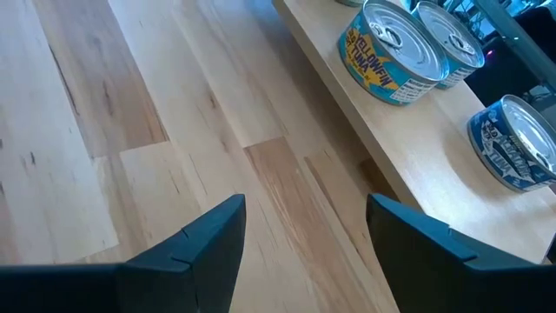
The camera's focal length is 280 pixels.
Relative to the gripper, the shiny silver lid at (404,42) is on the right.
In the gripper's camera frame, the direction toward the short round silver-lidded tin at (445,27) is up.
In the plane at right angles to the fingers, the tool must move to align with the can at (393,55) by 64 mm right and 53 mm up.
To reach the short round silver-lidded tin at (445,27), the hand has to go right.
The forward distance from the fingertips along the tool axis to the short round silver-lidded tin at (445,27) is 211 mm.
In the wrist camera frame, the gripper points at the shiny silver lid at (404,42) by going up.
